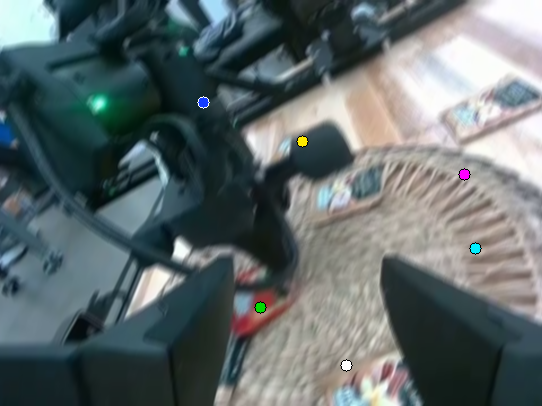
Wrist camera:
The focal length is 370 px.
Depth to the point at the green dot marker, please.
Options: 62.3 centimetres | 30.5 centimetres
30.5 centimetres
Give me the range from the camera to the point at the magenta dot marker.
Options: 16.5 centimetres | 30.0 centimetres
30.0 centimetres
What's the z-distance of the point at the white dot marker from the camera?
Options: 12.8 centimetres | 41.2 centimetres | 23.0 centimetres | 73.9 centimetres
23.0 centimetres
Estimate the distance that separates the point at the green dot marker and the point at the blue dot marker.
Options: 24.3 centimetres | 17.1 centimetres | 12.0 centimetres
17.1 centimetres
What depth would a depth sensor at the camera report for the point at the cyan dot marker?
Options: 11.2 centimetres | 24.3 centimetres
24.3 centimetres
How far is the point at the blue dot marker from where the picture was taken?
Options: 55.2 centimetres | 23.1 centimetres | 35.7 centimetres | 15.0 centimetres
23.1 centimetres
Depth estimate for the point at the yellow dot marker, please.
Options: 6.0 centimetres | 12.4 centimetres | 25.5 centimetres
25.5 centimetres
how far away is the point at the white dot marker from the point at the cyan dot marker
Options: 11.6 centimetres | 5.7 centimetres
11.6 centimetres
